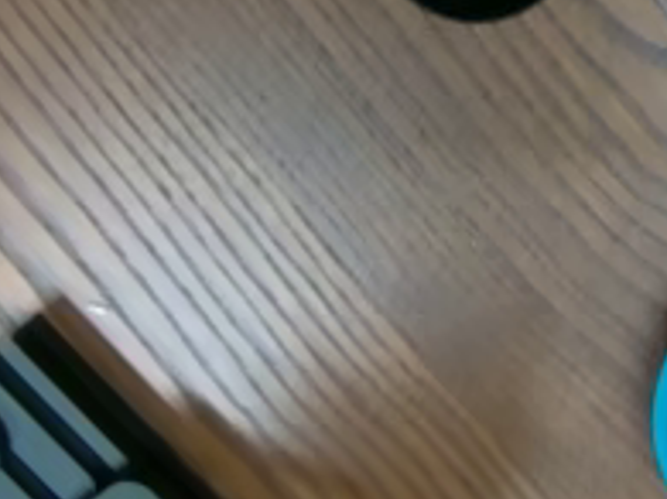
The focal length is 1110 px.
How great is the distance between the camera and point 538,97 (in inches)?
12.22

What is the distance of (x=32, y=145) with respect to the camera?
347mm

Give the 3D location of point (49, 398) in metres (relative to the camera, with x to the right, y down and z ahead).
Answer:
(-0.081, 0.043, 0.351)

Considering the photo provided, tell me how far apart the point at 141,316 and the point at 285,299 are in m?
0.045

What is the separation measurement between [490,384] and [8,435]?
0.144m

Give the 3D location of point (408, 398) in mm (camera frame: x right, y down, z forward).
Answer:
(24, 46, 349)

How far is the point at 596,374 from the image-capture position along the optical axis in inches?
13.16

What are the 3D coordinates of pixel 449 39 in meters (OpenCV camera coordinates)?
(0.033, -0.059, 0.310)

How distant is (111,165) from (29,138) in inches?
0.99

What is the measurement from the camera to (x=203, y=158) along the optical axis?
337mm

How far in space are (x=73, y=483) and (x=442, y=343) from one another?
0.384 feet

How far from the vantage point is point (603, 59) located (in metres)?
0.303

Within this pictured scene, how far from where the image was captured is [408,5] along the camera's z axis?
31.0 cm

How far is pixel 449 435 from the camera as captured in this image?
35.0 centimetres

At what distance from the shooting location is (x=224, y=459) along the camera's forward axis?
0.369 meters

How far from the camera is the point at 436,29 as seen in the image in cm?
31.0

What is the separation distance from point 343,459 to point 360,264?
6.5cm
